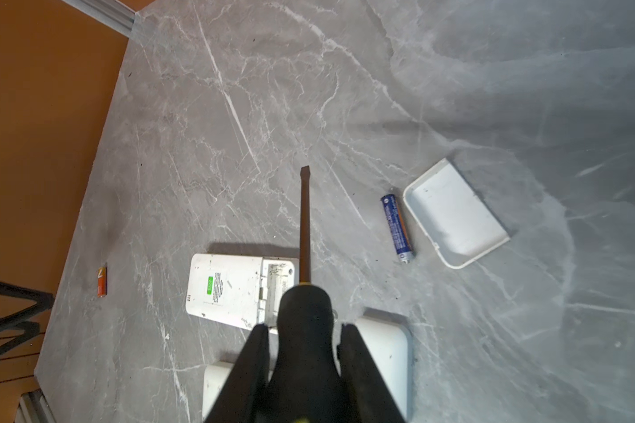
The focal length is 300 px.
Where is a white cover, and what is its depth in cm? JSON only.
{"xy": [455, 212], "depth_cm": 18.7}
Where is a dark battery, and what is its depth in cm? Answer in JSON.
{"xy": [398, 229], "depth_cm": 19.8}
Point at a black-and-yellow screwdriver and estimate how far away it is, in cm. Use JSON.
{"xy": [305, 224], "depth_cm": 14.4}
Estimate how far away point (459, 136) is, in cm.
19.7
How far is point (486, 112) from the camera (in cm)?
19.0
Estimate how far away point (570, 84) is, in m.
0.17
